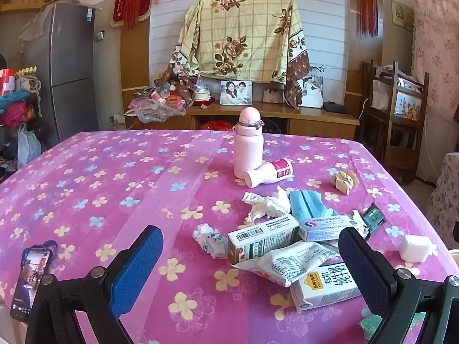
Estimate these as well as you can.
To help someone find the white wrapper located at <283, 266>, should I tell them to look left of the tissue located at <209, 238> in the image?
no

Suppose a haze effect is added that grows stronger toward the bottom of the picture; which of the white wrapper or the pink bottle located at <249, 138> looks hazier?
the white wrapper

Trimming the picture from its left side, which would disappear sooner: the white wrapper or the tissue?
the tissue

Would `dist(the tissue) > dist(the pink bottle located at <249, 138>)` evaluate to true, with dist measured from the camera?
no

